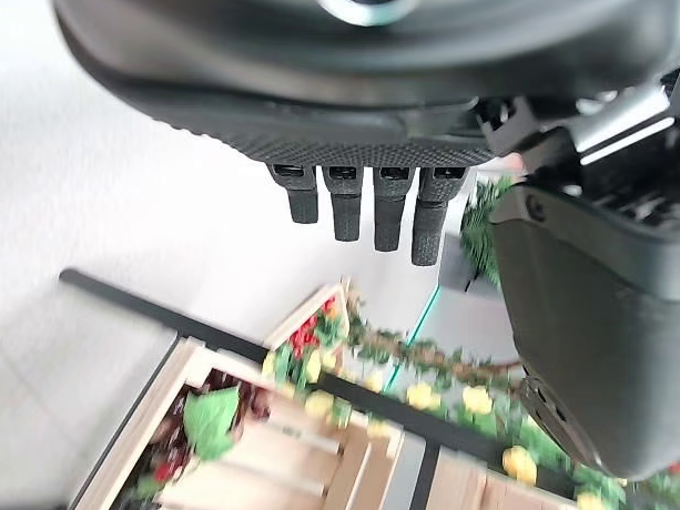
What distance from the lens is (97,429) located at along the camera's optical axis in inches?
28.32

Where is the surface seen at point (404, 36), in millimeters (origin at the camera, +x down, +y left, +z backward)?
(-30, -9, -47)

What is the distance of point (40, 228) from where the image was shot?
580mm

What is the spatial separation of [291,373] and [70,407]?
546mm

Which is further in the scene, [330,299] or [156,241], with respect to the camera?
[330,299]

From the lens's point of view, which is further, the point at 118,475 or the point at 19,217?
the point at 19,217

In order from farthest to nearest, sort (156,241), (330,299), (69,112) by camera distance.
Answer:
1. (330,299)
2. (156,241)
3. (69,112)

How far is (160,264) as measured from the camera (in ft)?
2.520

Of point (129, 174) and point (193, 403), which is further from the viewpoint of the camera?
point (129, 174)

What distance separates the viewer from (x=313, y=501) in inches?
21.69

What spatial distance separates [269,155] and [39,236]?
0.680 metres

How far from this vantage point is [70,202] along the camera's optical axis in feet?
1.994

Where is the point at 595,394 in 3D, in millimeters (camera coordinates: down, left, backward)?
(27, -50, -62)

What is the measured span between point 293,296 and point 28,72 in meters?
0.861

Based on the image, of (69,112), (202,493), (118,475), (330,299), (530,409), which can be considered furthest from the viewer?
(330,299)

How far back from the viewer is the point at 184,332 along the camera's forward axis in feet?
1.538

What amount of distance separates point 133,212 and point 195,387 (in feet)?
1.499

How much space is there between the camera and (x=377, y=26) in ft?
0.153

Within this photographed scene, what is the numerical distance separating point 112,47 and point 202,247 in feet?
2.793

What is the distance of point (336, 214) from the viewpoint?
6.22 inches

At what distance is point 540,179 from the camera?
0.197 feet

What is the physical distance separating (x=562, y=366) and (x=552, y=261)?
2.4cm

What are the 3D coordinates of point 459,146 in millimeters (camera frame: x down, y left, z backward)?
(-23, -26, -73)
